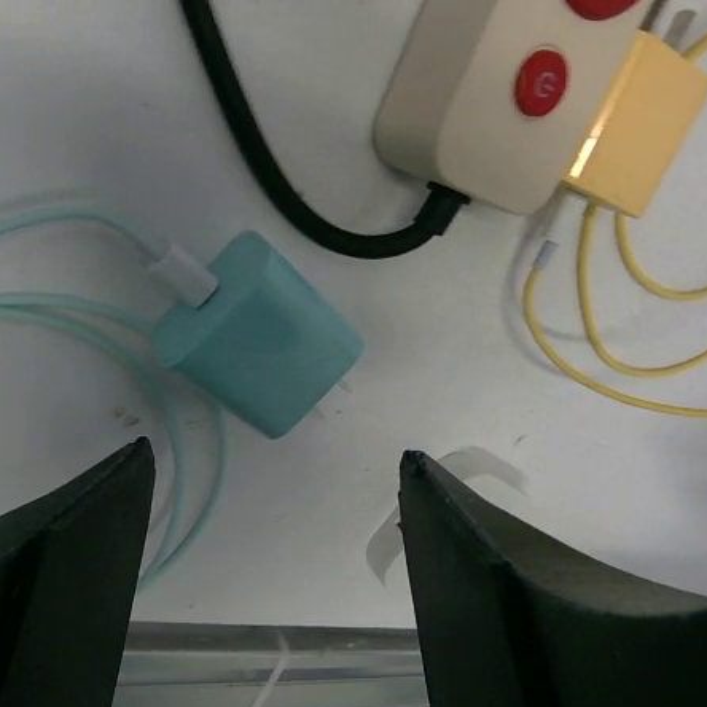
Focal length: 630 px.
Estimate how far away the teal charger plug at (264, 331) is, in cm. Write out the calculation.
Physical span ≈ 4.0 cm
Edge pixels: (207, 391), (310, 284)
Apparent span = sqrt((310 - 207)^2 + (391 - 284)^2) = 149 px
Depth = focal length * physical span / apparent span = 630 * 4.0 / 149 = 16.9 cm
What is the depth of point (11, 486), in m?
0.186
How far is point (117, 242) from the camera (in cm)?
16.4
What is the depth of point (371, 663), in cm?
30.1
